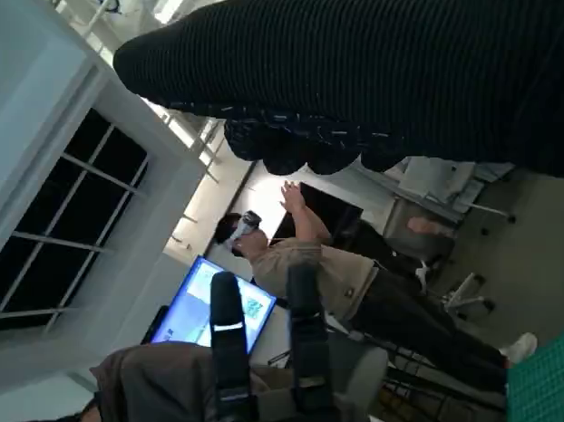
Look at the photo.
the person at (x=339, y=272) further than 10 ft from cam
no
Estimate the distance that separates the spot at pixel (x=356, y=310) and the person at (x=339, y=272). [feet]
~0.5 ft
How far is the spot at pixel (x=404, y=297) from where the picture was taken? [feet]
~4.5 ft
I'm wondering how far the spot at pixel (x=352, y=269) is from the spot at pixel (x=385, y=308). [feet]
~0.6 ft
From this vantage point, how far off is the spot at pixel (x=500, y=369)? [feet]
~4.4 ft
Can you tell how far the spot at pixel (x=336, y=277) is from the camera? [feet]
~4.5 ft
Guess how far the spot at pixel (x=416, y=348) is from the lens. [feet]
~4.4 ft
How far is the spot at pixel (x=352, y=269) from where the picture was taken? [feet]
~4.6 ft
